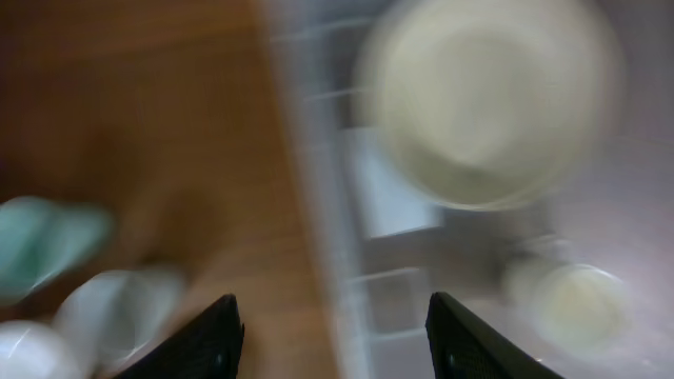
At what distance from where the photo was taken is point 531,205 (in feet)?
1.263

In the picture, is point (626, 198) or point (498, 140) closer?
point (498, 140)

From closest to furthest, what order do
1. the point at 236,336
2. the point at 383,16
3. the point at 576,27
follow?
the point at 236,336, the point at 576,27, the point at 383,16

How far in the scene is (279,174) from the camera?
385mm

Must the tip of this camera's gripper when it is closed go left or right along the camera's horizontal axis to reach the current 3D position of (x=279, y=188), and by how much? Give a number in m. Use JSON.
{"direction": "left", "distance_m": 0.064}

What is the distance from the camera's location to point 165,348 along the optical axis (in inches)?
2.52

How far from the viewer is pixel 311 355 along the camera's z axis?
0.395 m

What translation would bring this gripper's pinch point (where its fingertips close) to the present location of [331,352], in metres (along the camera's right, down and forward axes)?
(-0.006, 0.153, 0.299)

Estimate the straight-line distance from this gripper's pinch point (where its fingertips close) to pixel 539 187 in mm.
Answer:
290

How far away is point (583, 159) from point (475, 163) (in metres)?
0.134

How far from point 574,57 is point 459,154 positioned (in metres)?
0.133

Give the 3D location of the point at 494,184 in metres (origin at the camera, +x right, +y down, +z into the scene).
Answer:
(0.156, -0.006, 0.340)

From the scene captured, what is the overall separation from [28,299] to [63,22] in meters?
0.318

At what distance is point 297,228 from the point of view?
388mm

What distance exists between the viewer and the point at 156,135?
38.3cm

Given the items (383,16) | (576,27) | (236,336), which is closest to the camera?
(236,336)

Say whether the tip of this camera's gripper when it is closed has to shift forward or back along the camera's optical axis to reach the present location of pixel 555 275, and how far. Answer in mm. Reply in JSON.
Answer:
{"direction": "forward", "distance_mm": 202}

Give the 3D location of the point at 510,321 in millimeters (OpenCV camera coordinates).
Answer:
(199, 151, 392)

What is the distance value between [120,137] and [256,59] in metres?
0.177

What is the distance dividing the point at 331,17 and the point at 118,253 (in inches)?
14.15

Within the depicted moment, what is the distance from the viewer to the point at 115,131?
38.3cm

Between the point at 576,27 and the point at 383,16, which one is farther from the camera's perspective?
the point at 383,16

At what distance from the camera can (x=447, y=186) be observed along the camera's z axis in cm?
34.3

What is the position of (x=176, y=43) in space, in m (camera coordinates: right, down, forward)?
(-0.180, -0.164, 0.378)

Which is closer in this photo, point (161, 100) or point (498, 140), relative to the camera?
point (498, 140)

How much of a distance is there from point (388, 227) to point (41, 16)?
453 mm

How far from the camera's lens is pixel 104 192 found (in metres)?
0.386
